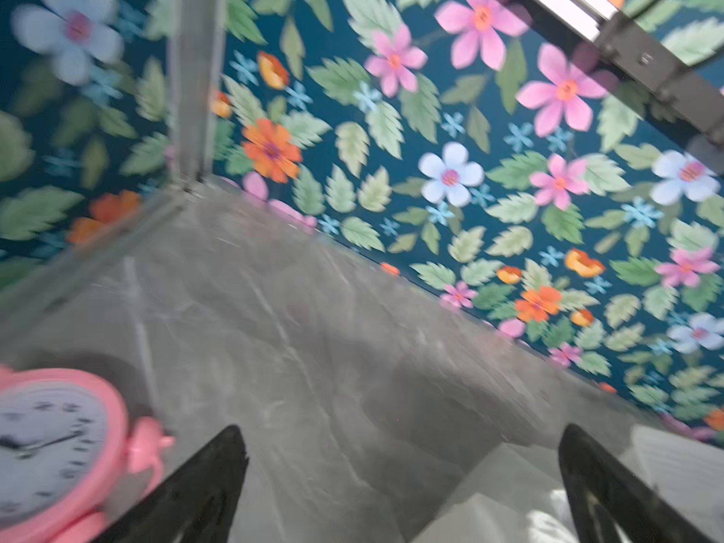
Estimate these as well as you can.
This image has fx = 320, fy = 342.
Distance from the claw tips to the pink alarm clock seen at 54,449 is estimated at 282 mm.
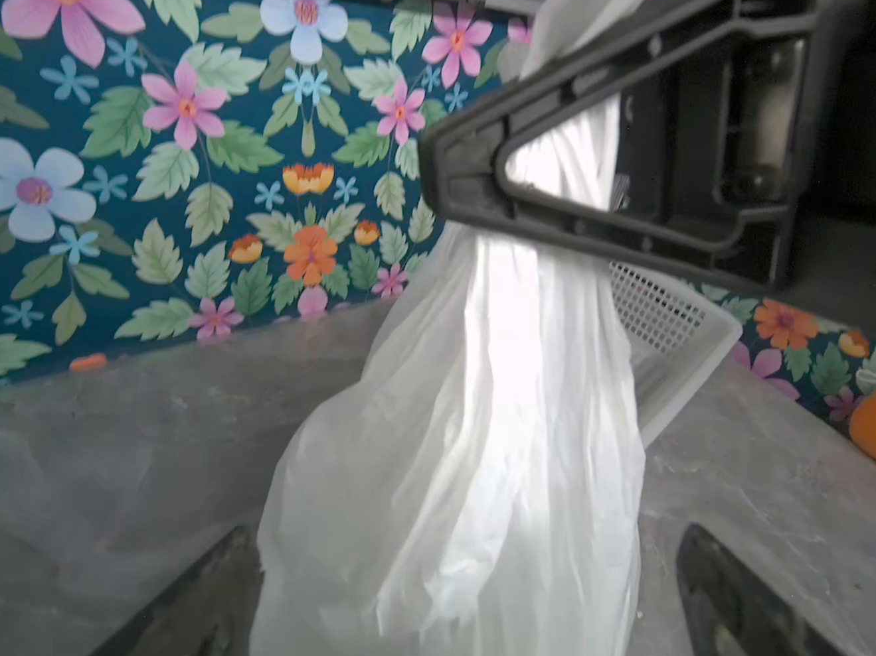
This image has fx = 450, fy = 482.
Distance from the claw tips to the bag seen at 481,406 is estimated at 27 mm.
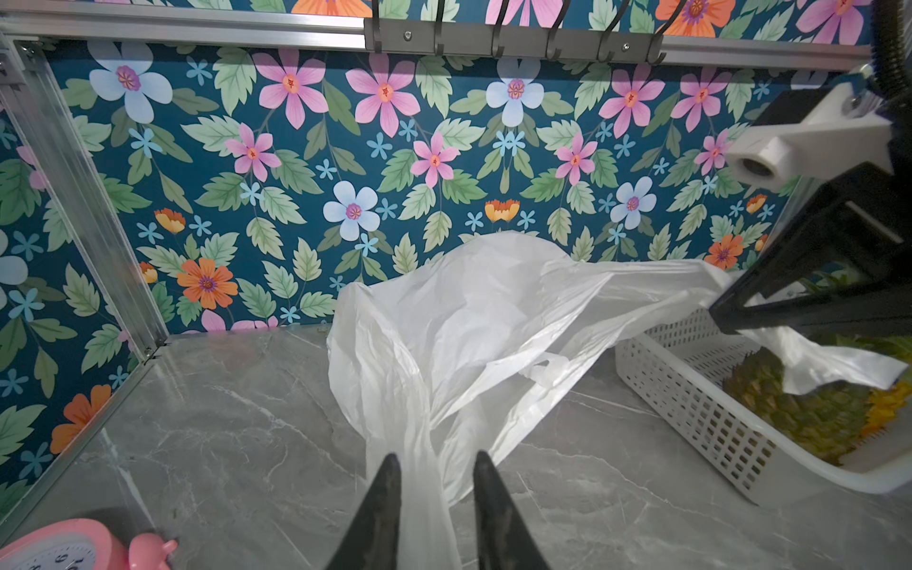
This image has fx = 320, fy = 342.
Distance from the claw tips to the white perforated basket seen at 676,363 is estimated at 348 mm.
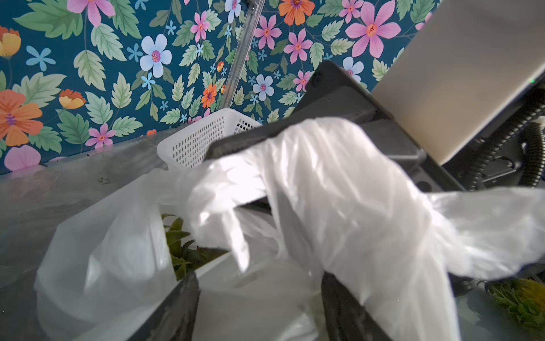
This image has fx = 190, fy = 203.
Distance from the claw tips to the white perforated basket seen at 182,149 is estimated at 379 mm.
